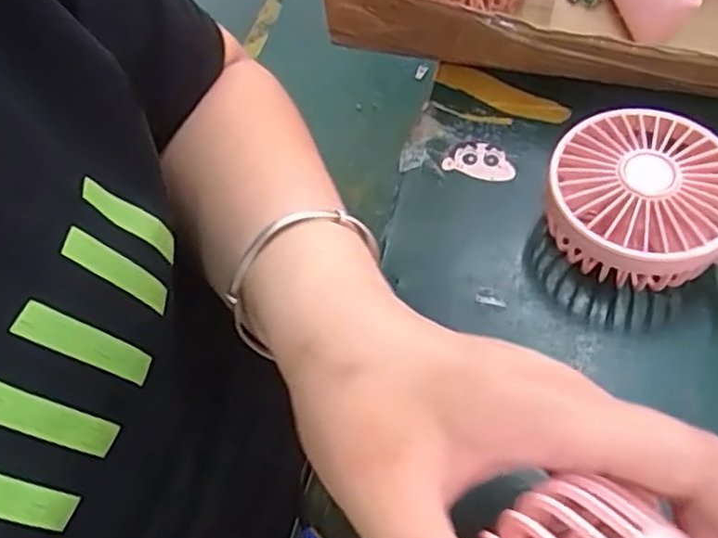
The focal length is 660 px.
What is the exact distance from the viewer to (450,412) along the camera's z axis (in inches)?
7.00

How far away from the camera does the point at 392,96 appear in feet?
4.82

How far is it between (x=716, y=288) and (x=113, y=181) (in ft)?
0.90

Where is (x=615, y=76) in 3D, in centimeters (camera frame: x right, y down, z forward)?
(14.7, -11.1, 36.8)

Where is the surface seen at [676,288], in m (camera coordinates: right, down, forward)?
(0.153, 0.009, 0.311)

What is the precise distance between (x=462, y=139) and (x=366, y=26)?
0.313ft

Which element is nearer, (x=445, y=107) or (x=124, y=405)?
(x=124, y=405)

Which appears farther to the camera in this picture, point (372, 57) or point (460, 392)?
point (372, 57)

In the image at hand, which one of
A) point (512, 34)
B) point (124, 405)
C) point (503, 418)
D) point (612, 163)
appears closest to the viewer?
point (503, 418)

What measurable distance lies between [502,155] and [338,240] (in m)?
0.15

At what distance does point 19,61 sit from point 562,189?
8.84 inches

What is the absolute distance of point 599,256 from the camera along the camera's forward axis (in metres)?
0.29

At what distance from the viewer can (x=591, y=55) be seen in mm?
352

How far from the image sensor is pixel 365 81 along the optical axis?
1.52m

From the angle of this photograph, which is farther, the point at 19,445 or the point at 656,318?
the point at 656,318

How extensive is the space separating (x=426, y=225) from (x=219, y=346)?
0.13 meters

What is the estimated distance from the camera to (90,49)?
0.23 meters

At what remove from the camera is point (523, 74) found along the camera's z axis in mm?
393

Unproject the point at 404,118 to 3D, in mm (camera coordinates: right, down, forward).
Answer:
(103, -338, 1466)

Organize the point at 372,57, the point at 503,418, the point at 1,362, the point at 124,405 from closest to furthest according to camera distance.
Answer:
the point at 503,418
the point at 1,362
the point at 124,405
the point at 372,57

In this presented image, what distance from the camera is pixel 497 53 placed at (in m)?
0.38

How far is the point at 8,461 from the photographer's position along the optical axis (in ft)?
0.68

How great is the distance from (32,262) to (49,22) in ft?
0.25
